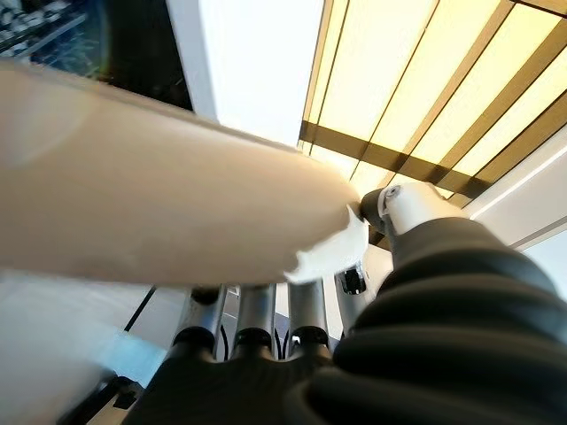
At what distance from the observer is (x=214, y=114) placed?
0.405m

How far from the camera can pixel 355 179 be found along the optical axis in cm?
124.7

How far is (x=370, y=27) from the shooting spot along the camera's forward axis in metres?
0.744

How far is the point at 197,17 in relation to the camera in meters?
0.296

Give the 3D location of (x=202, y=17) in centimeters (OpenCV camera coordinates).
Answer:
(-8.7, -21.9, 29.9)

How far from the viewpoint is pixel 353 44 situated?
0.789 meters

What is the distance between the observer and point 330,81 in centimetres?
90.1

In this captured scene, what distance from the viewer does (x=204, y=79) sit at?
358 millimetres

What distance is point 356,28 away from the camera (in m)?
0.756

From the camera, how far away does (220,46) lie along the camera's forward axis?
14.02 inches
